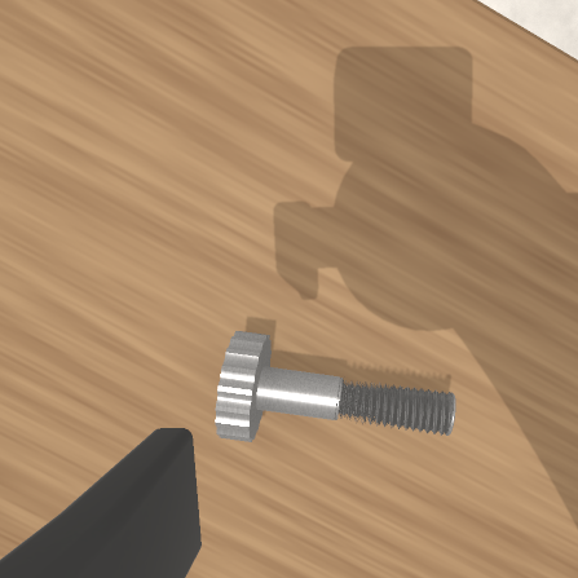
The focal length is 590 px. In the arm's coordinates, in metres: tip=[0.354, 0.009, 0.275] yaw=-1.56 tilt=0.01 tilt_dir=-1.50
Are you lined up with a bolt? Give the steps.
Bolt: at (314, 395)
Going straight down, the gripper lands at: (393, 311)
Gap right in the picture ≈ -0.036 m
Gap up in the picture ≈ -0.030 m
Picture right, in the arm's axes = (cos(yaw), sin(yaw)) = (cos(-1.56), sin(-1.56)) = (0.011, -1.000)
Picture up, in the arm's axes = (-sin(yaw), cos(yaw)) = (1.000, 0.011)
Move = gap right × picture right + gap up × picture up = -0.036 × (0.011, -1.000) + (-0.030) × (1.000, 0.011) = (-0.030, 0.036) m
Goal = tip + move = (0.354, 0.009) + (-0.030, 0.036) = (0.324, 0.045) m
Length of the move = √((-0.030)² + 0.036²) = 0.047 m
Lined up (within 0.02 m)? 0.047 ≥ 0.02, so no
